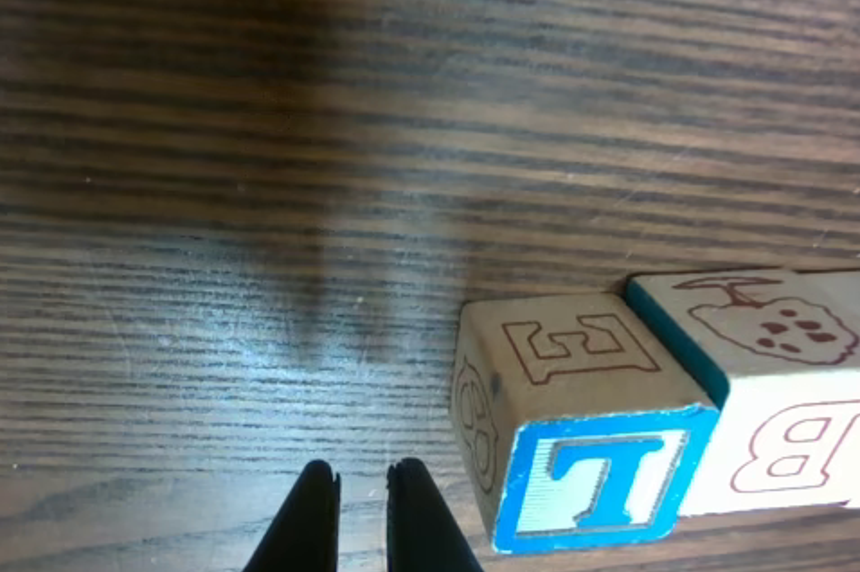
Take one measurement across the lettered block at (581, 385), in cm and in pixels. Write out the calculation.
Physical size ~ 4.1 cm
Endpoints: (574, 295), (594, 546)
Size in pixels = sqrt((594 - 574)**2 + (546 - 295)**2) = 252 px
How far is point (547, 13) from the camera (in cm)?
8.0
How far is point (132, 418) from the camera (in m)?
0.111
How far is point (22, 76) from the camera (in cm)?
7.8
